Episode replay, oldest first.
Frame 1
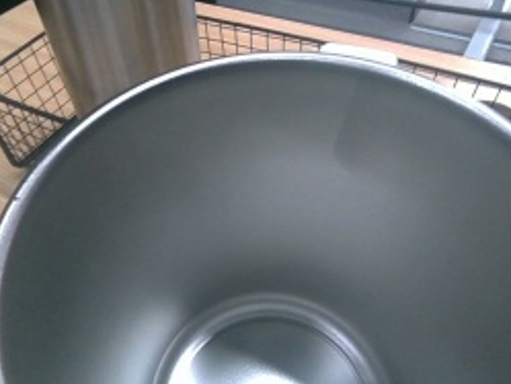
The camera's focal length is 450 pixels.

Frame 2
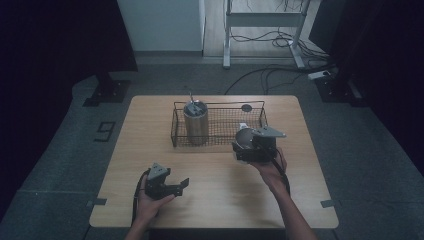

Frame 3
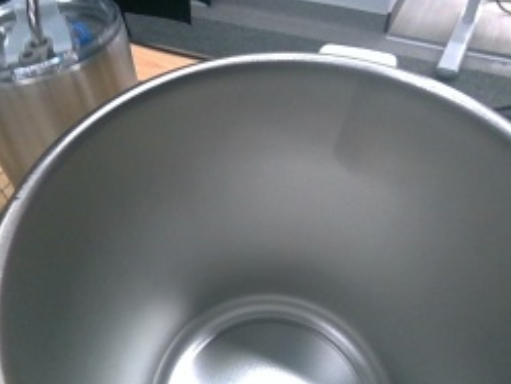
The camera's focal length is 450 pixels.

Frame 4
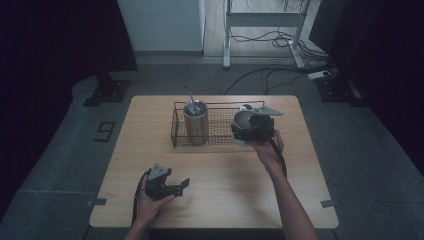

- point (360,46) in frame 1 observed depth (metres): 0.442
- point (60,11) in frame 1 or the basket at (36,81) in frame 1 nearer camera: point (60,11) in frame 1
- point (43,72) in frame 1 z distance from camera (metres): 0.441
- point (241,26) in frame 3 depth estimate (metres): 1.853
